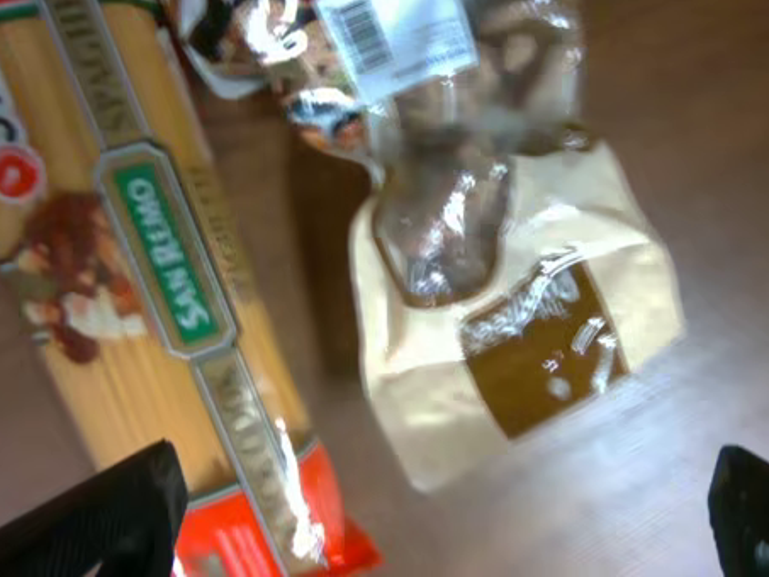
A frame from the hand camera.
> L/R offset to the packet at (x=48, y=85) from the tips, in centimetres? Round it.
Left 14 cm
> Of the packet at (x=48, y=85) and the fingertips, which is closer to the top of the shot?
The packet at (x=48, y=85)
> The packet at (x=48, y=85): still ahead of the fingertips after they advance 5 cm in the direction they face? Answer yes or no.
Yes
